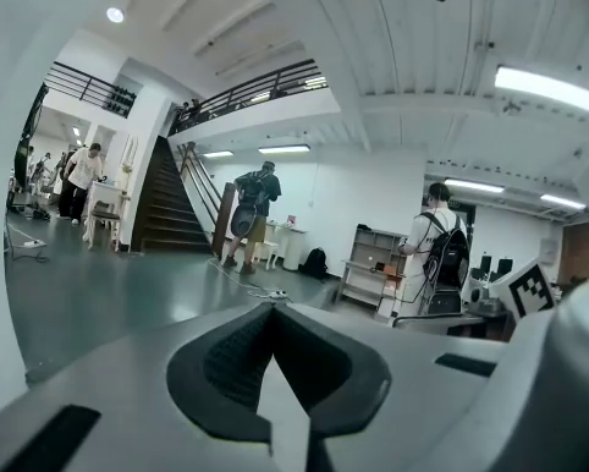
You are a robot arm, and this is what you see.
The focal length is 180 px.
1. depth from camera for the spot at pixel (108, 284)
Measure in m. Tell me briefly.
Somewhere near 0.98 m.
2. Say which is nearer to the lens: the spot at pixel (391, 263) or the spot at pixel (225, 75). Tell me briefly.
Should be the spot at pixel (391, 263).
3. Can you tell how far the spot at pixel (429, 138) is from the camera? Measure in m. Tell me briefly.
Roughly 2.42 m.
4. Say the depth of the spot at pixel (158, 224). Measure in m. Tell me briefly.
The depth is 2.40 m.
